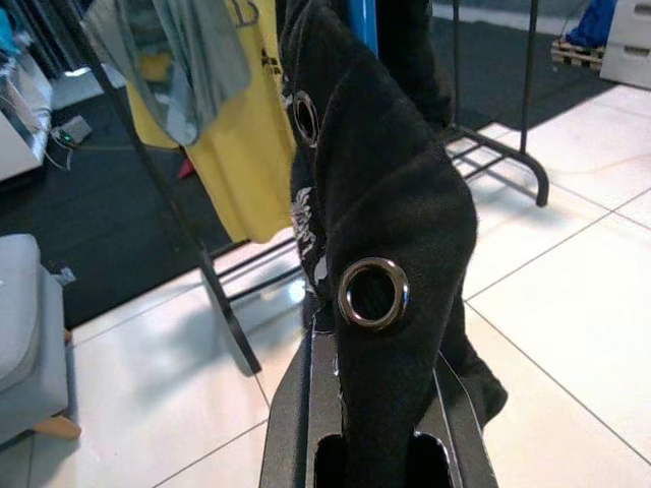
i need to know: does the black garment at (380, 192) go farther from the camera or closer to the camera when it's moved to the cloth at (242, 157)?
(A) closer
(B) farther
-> B
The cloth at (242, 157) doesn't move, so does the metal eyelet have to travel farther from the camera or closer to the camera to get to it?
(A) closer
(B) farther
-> B
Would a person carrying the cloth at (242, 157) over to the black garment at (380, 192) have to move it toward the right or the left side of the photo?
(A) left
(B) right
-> B
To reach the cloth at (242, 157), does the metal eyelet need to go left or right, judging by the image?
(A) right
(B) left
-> B
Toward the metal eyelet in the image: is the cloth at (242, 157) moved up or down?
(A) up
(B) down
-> B
